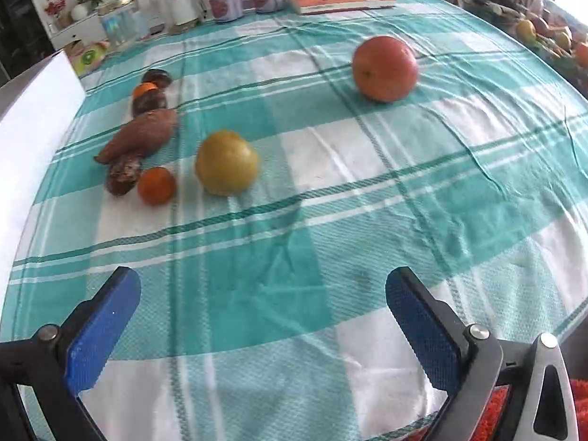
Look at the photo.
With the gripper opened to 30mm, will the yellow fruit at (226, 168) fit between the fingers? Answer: No
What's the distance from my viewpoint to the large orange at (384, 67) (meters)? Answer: 0.241m
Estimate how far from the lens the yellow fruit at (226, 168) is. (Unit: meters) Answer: 0.204m
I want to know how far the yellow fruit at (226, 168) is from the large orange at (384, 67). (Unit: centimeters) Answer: 17.4cm
